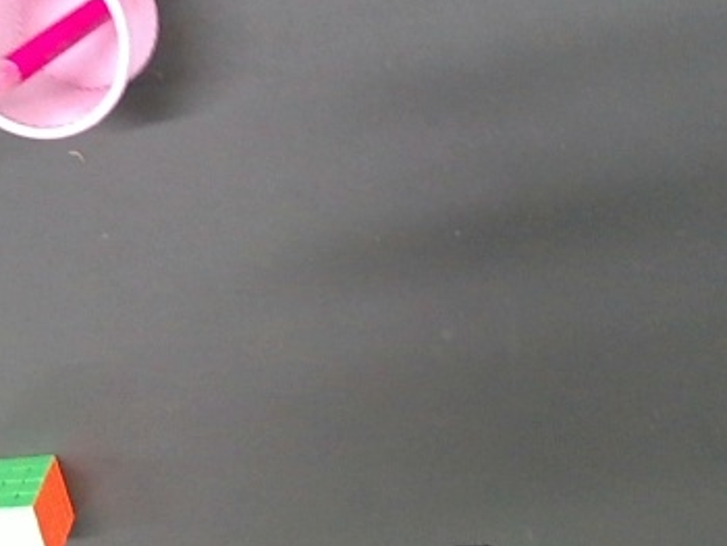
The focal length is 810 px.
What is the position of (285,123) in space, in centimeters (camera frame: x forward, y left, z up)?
(48.4, 4.8, 9.0)

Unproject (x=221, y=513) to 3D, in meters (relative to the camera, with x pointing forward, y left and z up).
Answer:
(0.596, 0.108, -0.183)

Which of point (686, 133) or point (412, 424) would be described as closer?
point (686, 133)

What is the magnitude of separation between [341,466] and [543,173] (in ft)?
0.816

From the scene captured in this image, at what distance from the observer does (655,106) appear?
49.5 centimetres

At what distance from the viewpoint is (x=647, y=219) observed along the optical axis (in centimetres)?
52.3

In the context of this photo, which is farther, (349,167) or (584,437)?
(584,437)

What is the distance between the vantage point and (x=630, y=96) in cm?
49.2

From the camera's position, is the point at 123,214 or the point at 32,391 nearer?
the point at 123,214

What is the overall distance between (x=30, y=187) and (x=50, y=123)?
11.6cm

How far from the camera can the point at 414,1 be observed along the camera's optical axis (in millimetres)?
462

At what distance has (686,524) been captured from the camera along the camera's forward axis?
61.9 cm

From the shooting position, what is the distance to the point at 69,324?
1.733ft

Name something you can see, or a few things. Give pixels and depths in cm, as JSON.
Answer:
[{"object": "cube", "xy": [11, 520], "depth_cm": 51.8}]

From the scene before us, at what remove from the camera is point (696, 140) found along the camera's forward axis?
505mm

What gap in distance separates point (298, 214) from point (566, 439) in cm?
25.2

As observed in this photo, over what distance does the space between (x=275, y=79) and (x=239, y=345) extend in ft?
0.587

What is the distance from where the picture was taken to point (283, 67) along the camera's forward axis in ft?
1.548
